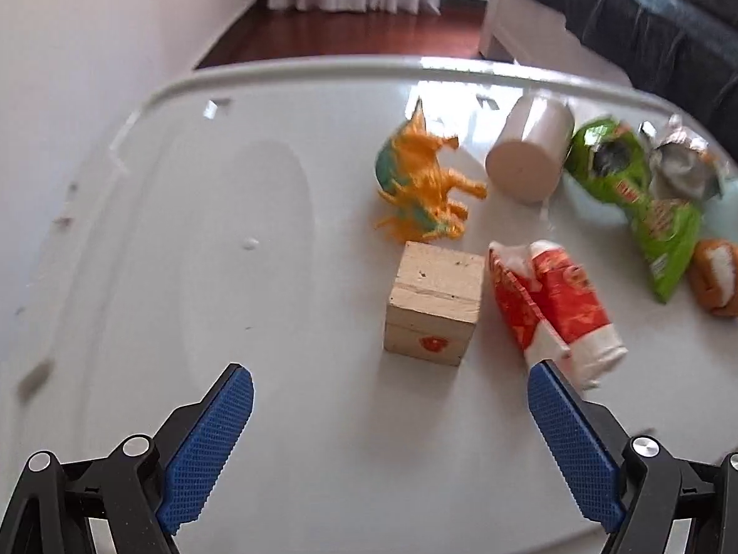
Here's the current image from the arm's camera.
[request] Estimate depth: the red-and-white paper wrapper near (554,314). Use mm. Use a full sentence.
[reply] Relative to the camera, the red-and-white paper wrapper near (554,314) sits at a depth of 151 mm.
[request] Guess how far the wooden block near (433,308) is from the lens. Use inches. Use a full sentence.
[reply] The wooden block near (433,308) lies at roughly 5.6 in from the camera.
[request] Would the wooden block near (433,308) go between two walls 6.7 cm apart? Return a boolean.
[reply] True
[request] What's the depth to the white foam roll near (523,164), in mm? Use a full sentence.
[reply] The z-distance from the camera to the white foam roll near (523,164) is 209 mm.
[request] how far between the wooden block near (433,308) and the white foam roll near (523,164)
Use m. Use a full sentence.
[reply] The Euclidean distance from the wooden block near (433,308) to the white foam roll near (523,164) measures 0.118 m.
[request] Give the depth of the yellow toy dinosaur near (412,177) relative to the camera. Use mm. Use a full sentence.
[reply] Looking through the camera, the yellow toy dinosaur near (412,177) is about 193 mm away.
